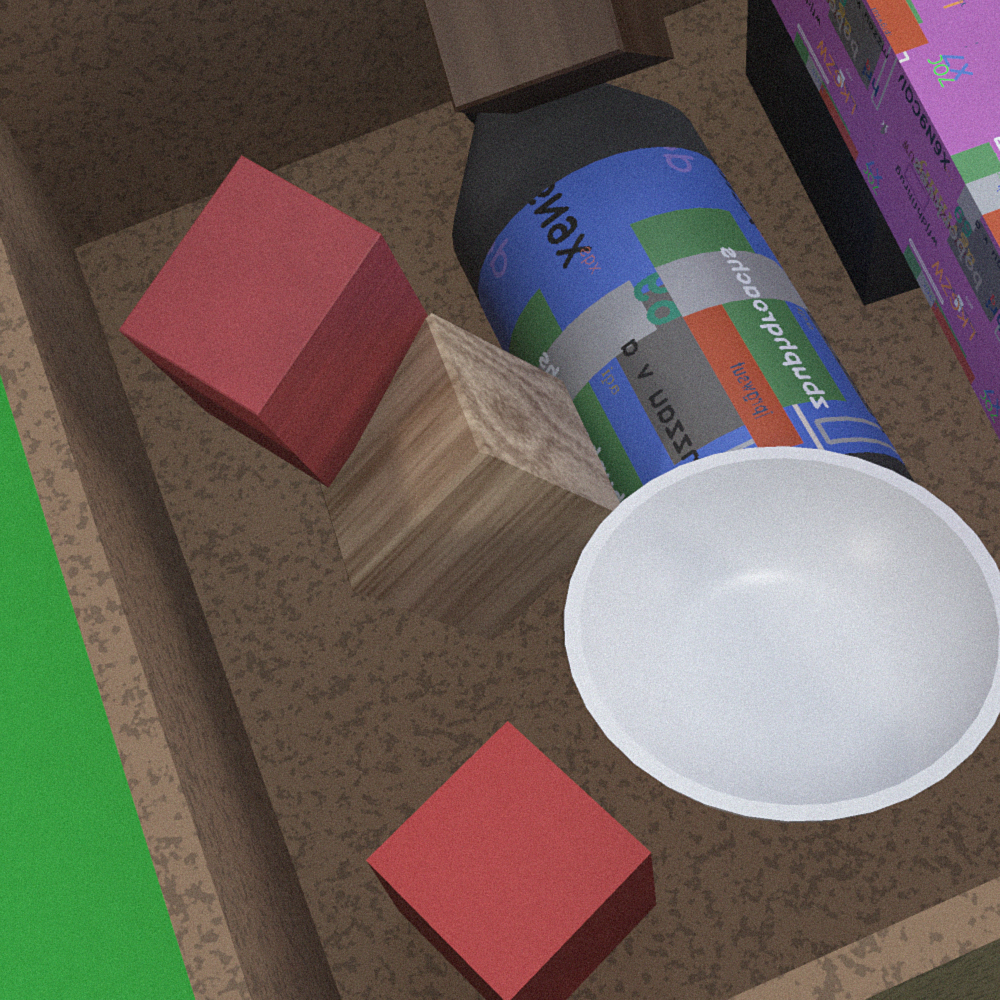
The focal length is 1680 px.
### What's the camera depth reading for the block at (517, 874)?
about 340 millimeters

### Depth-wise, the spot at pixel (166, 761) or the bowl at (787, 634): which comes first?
the spot at pixel (166, 761)

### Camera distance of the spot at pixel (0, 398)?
about 463 millimeters

